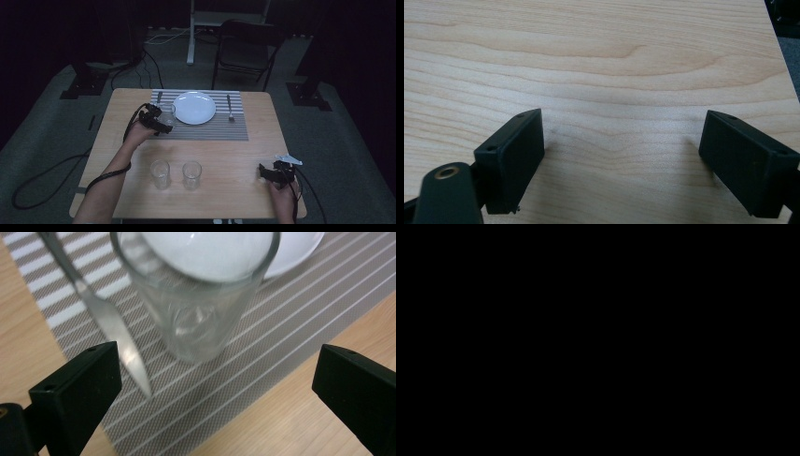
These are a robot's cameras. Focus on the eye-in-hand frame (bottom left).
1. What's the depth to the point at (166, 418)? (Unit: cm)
about 15.6 cm
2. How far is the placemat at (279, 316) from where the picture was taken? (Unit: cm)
about 18.2 cm
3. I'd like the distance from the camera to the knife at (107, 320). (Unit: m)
about 0.178 m
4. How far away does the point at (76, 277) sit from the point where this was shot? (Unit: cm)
about 19.1 cm
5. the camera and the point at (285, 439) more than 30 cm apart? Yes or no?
no
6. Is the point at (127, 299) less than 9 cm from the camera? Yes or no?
no
